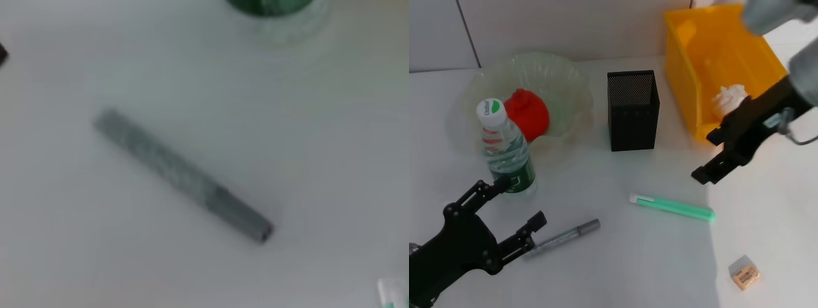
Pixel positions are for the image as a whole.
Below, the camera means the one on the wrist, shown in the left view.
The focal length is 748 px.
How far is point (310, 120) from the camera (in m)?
0.389
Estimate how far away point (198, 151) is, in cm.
38.7
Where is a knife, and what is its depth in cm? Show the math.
Pixel: (182, 175)
Endpoints: (175, 188), (193, 164)
Span in the image = √((193 − 175)² + (188 − 164)²) = 30 px
True span ≈ 1.4 cm
Depth = focal length × true span ÷ span in the image = 748 × 1.4 ÷ 30 = 34.9 cm
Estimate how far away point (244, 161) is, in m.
0.381
